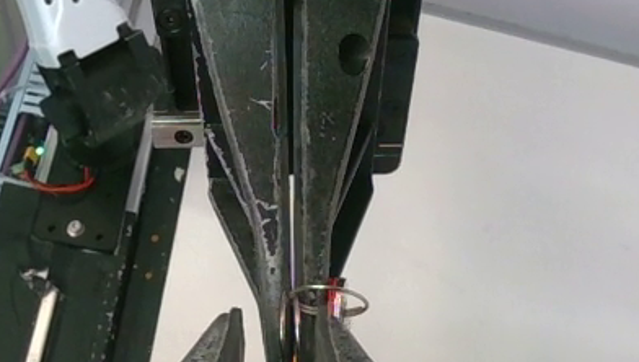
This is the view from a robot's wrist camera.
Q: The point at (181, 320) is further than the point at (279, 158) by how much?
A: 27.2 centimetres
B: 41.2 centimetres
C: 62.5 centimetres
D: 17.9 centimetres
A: B
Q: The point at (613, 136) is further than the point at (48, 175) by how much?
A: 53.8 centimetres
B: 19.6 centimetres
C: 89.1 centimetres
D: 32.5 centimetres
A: B
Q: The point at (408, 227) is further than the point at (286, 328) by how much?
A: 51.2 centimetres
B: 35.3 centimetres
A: A
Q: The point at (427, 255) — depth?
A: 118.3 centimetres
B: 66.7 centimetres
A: B
